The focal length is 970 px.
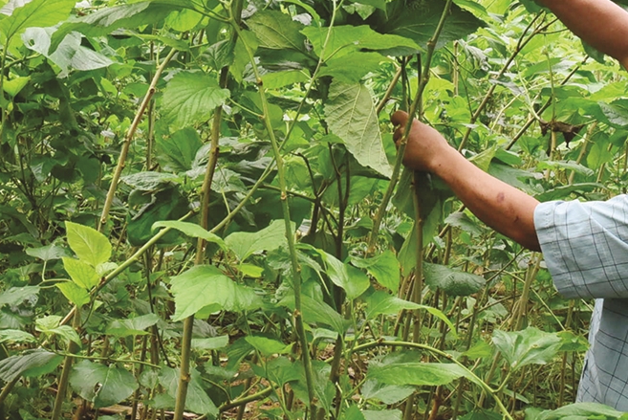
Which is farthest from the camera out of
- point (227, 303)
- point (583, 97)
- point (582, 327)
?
point (582, 327)

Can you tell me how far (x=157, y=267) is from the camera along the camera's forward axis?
7.91 ft

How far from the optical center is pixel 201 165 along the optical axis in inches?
67.1

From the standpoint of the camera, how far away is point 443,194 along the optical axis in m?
1.61

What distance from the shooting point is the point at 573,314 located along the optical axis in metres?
2.70

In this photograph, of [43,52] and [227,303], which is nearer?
[227,303]

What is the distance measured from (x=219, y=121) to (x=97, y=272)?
314 mm

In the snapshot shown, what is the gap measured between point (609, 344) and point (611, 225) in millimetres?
299

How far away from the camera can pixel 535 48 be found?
2105mm

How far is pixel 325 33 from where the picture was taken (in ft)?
4.14

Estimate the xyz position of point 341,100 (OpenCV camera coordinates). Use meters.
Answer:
(0.04, -0.14, 1.29)

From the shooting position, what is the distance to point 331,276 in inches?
45.7

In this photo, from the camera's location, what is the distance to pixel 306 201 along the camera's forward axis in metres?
1.63

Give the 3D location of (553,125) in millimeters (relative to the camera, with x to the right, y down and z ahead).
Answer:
(522, -190, 2240)

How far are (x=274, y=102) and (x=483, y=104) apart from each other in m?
0.46

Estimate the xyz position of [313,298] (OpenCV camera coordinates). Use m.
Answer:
(0.00, 0.11, 1.25)

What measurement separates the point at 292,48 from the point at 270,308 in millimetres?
378

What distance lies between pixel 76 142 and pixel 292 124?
50 centimetres

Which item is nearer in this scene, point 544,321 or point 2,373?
point 2,373

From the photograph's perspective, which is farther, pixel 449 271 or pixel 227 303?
pixel 449 271

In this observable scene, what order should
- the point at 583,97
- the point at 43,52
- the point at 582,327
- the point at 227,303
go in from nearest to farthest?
the point at 227,303 < the point at 43,52 < the point at 583,97 < the point at 582,327

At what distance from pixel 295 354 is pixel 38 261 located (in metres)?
0.82

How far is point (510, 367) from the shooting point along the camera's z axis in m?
1.40
